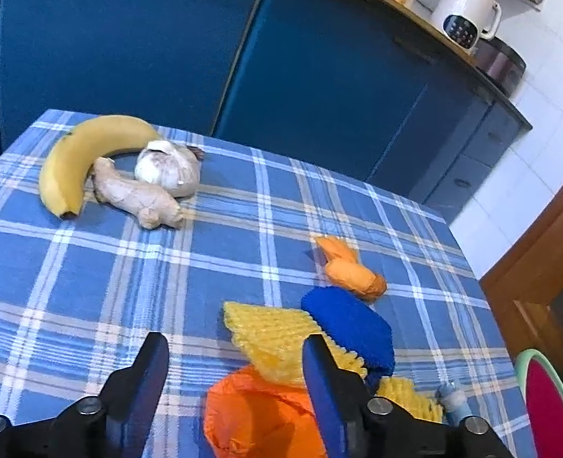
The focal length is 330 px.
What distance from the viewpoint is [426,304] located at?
11.82 inches

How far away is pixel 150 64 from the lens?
43.5 centimetres

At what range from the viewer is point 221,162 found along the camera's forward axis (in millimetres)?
330

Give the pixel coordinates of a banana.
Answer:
[78, 160]

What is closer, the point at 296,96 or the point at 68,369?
the point at 68,369

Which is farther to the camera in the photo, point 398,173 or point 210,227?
point 398,173

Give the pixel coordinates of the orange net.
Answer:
[263, 432]

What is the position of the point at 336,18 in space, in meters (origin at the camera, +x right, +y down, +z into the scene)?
(0.108, -0.370, 0.502)

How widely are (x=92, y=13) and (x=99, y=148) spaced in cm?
26.4

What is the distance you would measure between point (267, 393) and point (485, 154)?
132.1 cm

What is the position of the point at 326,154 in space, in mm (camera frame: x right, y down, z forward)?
(104, -172, 754)

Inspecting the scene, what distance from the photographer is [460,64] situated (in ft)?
2.295

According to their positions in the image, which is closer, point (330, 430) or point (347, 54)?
point (330, 430)

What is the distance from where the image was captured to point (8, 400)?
0.109m

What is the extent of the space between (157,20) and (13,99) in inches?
9.57

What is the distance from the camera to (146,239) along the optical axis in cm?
22.5

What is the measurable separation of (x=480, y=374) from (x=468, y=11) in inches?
38.97

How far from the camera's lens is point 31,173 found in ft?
0.733

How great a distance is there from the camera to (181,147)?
26.6 cm
